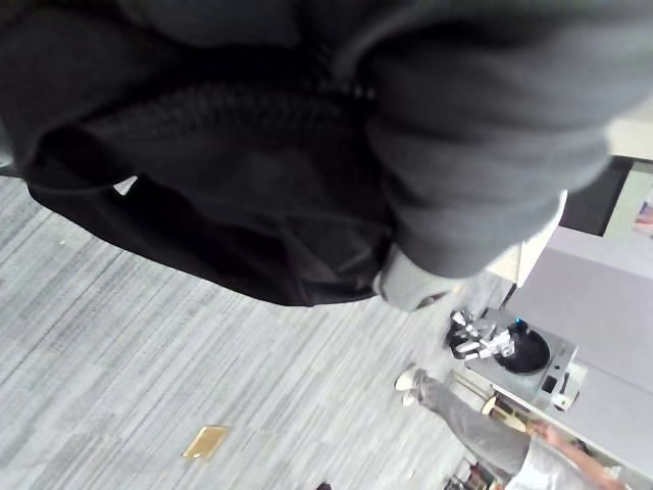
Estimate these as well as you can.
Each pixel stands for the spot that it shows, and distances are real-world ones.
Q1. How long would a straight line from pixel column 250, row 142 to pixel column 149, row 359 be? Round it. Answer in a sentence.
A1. They're about 99 cm apart.

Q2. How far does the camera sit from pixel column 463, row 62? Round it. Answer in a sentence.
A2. The depth is 5 cm.

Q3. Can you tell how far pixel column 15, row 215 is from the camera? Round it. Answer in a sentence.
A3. Pixel column 15, row 215 sits about 60 cm away.

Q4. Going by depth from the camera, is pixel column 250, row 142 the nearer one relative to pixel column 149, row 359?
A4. yes

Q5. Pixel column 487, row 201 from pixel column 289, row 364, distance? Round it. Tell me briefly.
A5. Estimated: 119 cm.

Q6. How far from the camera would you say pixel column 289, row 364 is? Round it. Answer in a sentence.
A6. It's 115 cm away.

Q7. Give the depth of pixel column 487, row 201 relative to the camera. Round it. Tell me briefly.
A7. About 6 cm from the camera.

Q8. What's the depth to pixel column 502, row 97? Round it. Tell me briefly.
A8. Maybe 5 cm.

